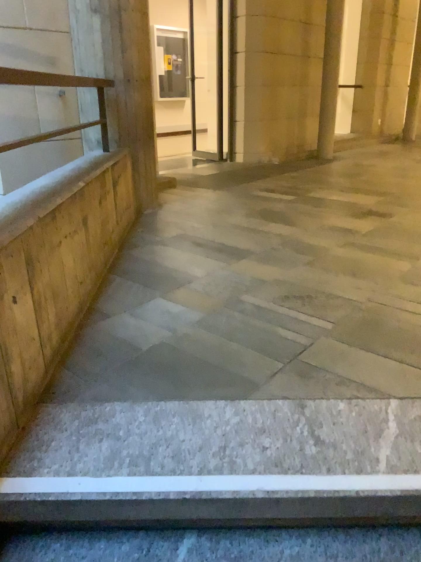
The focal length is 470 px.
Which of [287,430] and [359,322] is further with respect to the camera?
[359,322]

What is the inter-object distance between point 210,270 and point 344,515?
4.80ft

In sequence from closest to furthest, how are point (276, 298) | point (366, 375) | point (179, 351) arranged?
point (366, 375) → point (179, 351) → point (276, 298)

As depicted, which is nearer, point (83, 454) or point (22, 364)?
point (83, 454)

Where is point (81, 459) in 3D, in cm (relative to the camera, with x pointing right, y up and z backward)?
(-33, -48, -121)

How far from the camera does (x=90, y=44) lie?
3.15m

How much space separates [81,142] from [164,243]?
4.31 feet

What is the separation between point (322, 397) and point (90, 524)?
2.44 feet

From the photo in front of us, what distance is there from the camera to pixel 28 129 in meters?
3.60

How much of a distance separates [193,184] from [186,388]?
334cm

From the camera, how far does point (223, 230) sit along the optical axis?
3105 mm

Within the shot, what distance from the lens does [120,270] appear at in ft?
8.02

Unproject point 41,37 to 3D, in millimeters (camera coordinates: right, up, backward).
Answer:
(-1301, 1838, -3607)

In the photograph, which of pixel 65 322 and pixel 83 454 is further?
pixel 65 322

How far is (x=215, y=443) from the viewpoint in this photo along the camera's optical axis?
1242 millimetres

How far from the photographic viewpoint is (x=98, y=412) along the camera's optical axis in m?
1.37

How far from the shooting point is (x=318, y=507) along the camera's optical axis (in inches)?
43.7

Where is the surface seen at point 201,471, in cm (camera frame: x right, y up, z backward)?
(-2, -48, -114)

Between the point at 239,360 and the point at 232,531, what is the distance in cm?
58

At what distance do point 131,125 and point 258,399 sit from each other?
2.47 metres

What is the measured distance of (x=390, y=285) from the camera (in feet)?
7.40

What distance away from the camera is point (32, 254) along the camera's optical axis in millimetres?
1437

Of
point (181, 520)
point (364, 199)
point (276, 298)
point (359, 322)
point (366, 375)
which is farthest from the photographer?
point (364, 199)
